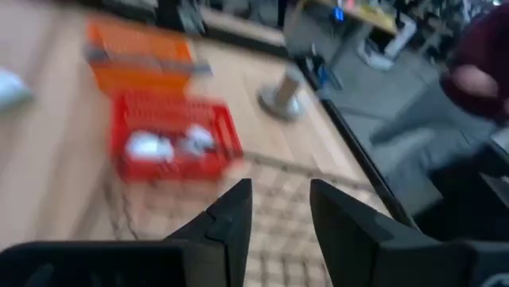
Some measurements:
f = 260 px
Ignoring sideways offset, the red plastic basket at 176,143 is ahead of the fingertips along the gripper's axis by 224 mm.
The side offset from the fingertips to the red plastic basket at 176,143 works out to 115 mm to the left.
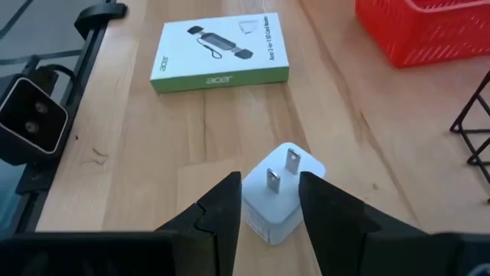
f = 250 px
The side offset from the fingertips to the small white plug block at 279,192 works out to 5 mm to the right.
